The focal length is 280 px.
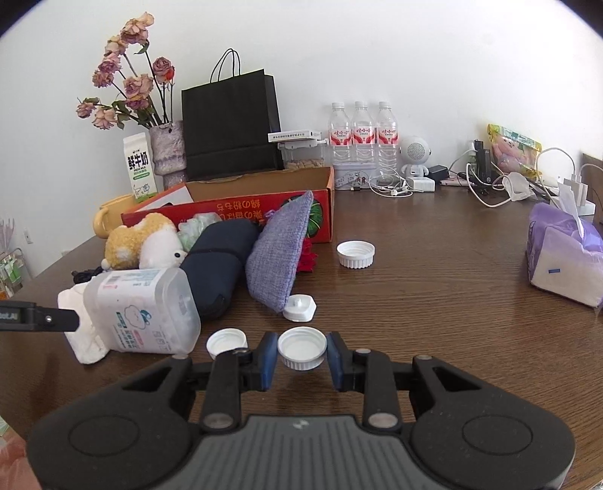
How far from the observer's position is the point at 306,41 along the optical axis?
0.586 meters

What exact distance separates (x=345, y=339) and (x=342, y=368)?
0.348 ft

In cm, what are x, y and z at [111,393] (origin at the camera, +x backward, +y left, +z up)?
(-5.7, 5.1, -3.2)

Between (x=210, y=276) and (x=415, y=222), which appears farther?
(x=415, y=222)

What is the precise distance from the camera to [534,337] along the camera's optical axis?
0.547 feet

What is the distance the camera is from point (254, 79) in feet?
1.853

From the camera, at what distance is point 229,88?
59.0 cm

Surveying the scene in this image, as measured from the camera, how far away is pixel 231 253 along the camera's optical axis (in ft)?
0.904

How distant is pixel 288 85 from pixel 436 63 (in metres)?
0.436

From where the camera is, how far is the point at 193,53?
62.0 centimetres

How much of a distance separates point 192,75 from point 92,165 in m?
0.562

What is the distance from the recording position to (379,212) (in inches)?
18.71

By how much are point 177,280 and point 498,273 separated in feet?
1.041

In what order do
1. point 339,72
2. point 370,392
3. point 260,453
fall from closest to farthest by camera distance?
point 260,453
point 370,392
point 339,72

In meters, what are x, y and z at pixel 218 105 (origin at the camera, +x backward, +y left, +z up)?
(-0.614, 0.216, 0.433)

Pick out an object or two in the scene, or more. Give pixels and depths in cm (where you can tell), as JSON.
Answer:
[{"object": "white bottle cap", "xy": [301, 346], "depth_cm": 14.2}, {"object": "purple tissue pack", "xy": [561, 256]}, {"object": "small white plug", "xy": [299, 308], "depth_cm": 22.8}]

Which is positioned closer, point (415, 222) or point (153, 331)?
point (153, 331)

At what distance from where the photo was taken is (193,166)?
69.6 cm
